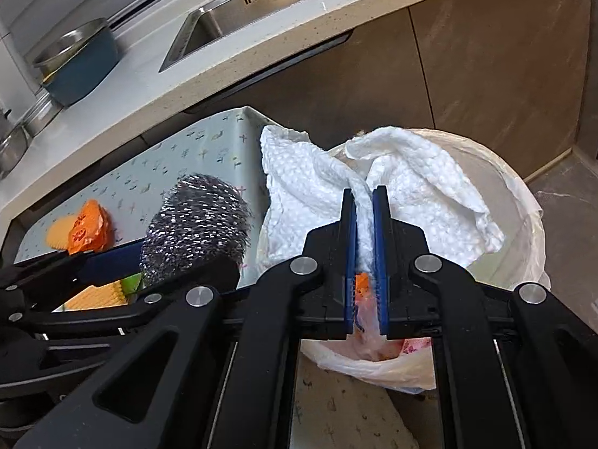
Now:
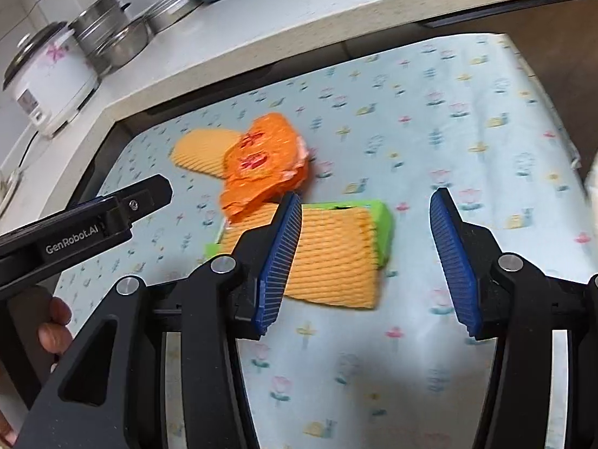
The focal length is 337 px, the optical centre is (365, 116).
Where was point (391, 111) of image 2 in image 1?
[157, 188]
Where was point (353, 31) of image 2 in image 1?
[142, 127]
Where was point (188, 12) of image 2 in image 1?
[54, 115]
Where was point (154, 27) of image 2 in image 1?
[30, 132]
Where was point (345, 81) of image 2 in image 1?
[140, 167]
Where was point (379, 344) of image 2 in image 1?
hidden
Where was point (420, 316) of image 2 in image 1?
hidden
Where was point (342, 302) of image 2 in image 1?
hidden
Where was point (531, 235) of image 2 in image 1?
hidden
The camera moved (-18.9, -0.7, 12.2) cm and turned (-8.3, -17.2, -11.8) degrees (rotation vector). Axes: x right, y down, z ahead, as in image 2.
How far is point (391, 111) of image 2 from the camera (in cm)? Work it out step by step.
Same point in image 1: (157, 188)
Lens distortion: too large to triangulate
Depth ≈ 34.1 cm
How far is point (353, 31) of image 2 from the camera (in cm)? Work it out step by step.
Same point in image 1: (142, 127)
Lens distortion: too large to triangulate
Depth ≈ 42.4 cm
